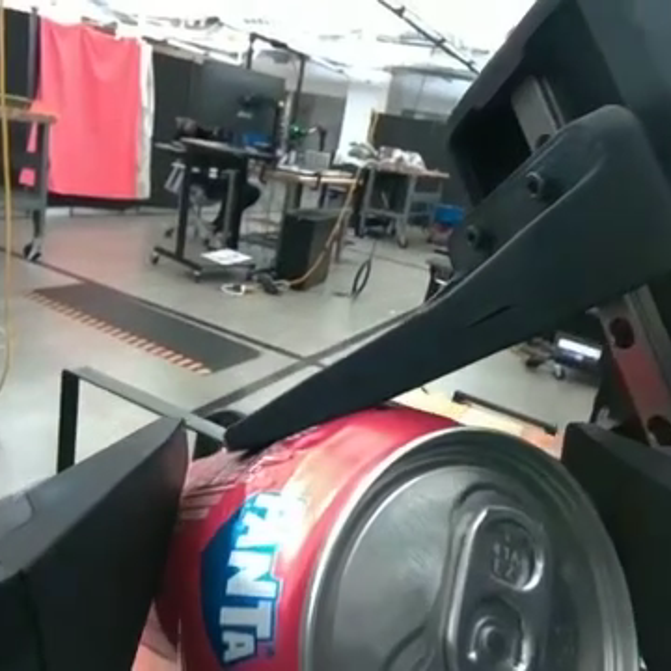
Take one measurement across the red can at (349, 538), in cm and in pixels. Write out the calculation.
Actual size ~ 6.3 cm
Edges: (176, 538), (606, 538)
Size in pixels = 606 - 176 = 430 px
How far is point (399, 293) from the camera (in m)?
4.816
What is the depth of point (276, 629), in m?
0.067
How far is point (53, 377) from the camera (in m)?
2.529
